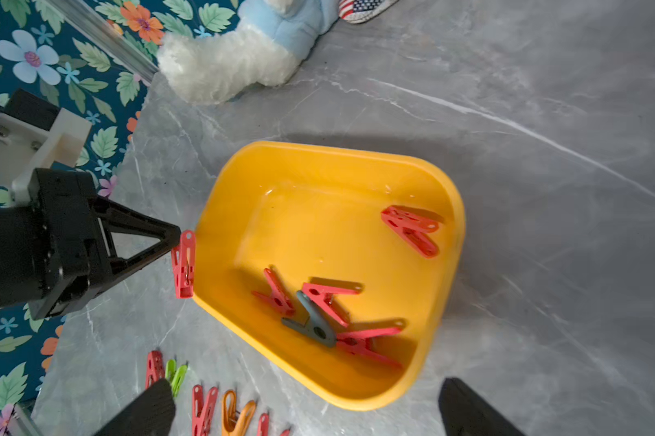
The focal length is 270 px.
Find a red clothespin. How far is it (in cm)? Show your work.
Position in the image: (408, 224)
Endpoints: (404, 240), (421, 216)
Size in pixels = sqrt((421 - 404)**2 + (240 - 216)**2) = 29 px
Real size ~ 2.3 cm
Depth = focal length * real size / size in pixels = 270 * 2.3 / 29 = 21.4 cm
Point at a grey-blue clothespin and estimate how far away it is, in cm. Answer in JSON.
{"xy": [316, 328], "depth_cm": 25.1}
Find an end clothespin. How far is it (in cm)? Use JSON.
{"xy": [235, 419], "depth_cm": 27.9}
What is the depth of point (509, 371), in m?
0.18
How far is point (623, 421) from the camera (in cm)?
15.4
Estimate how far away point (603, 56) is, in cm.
20.6
